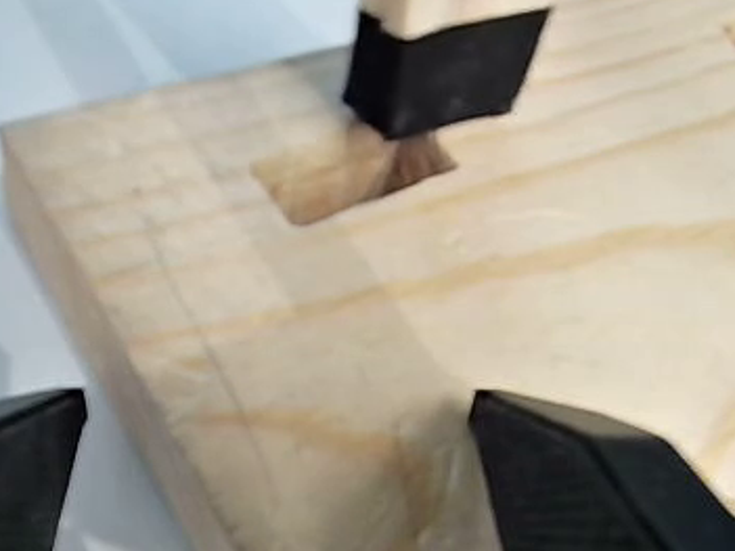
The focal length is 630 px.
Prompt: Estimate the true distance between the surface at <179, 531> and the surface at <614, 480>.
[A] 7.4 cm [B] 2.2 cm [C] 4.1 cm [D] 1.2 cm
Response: [A] 7.4 cm

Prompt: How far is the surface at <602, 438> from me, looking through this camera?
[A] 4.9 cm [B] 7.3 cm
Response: [B] 7.3 cm

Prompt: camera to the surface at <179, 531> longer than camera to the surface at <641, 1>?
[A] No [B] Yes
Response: [A] No

